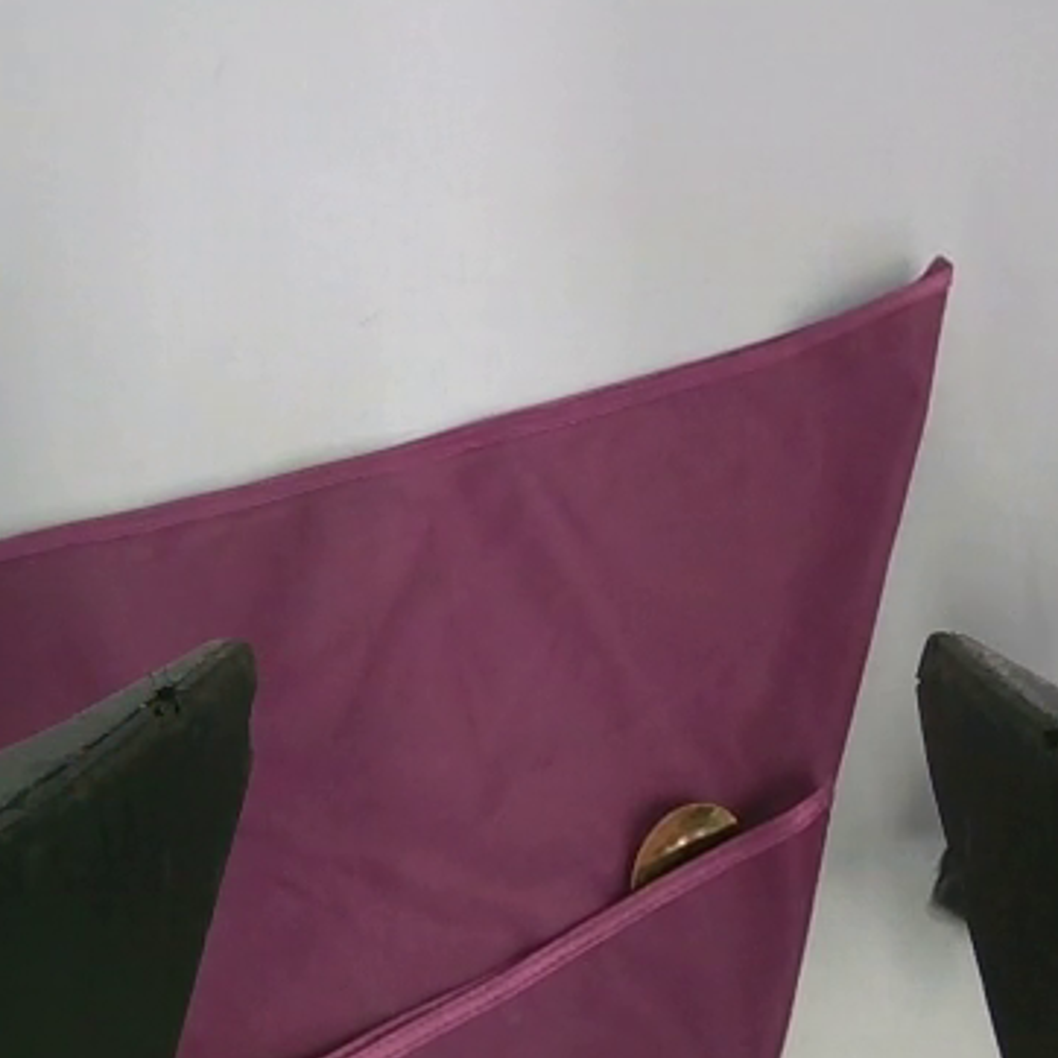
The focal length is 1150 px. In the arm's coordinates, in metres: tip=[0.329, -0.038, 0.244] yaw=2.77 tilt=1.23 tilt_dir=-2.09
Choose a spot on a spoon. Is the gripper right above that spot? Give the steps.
Spoon: at (682, 843)
Going straight down, the gripper lands at: (319, 807)
Offset right in the image ≈ 0.124 m
Offset up in the image ≈ -0.010 m
Image right, in the arm's axes = (cos(yaw), sin(yaw)) = (cos(2.77), sin(2.77)) = (-0.932, 0.363)
Image up, in the arm's axes = (-sin(yaw), cos(yaw)) = (-0.363, -0.932)
Move = offset right × image right + offset up × image up = 0.124 × (-0.932, 0.363) + (-0.010) × (-0.363, -0.932) = (-0.112, 0.054) m
Goal = tip + move = (0.329, -0.038) + (-0.112, 0.054) = (0.217, 0.016) m
Length of the move = √((-0.112)² + 0.054²) = 0.124 m
Lined up (within 0.02 m)? 0.124 ≥ 0.02, so no
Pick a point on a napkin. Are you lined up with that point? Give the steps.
Napkin: at (416, 606)
Going straight down, the gripper lands at: (319, 807)
Offset right in the image ≈ 0.026 m
Offset up in the image ≈ 0.065 m
Image right, in the arm's axes = (cos(yaw), sin(yaw)) = (cos(2.77), sin(2.77)) = (-0.932, 0.363)
Image up, in the arm's axes = (-sin(yaw), cos(yaw)) = (-0.363, -0.932)
Move = offset right × image right + offset up × image up = 0.026 × (-0.932, 0.363) + 0.065 × (-0.363, -0.932) = (-0.048, -0.051) m
Goal = tip + move = (0.329, -0.038) + (-0.048, -0.051) = (0.281, -0.089) m
Length of the move = √((-0.048)² + (-0.051)²) = 0.070 m
Lined up (within 0.02 m)? 0.070 ≥ 0.02, so no
